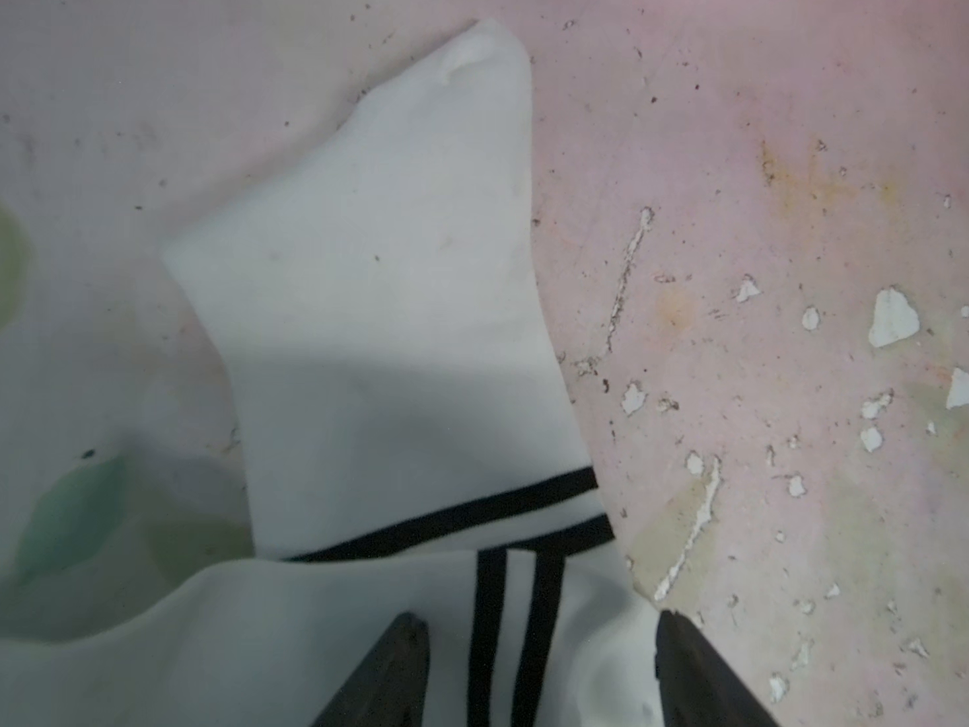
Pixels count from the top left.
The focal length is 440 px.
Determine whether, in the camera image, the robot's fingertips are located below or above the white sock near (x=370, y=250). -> below
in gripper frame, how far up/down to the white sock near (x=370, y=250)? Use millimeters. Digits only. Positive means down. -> -63
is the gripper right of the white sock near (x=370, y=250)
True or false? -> true
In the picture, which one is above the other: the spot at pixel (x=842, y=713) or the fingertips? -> the fingertips
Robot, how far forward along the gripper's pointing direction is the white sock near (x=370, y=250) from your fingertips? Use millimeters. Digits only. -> 46
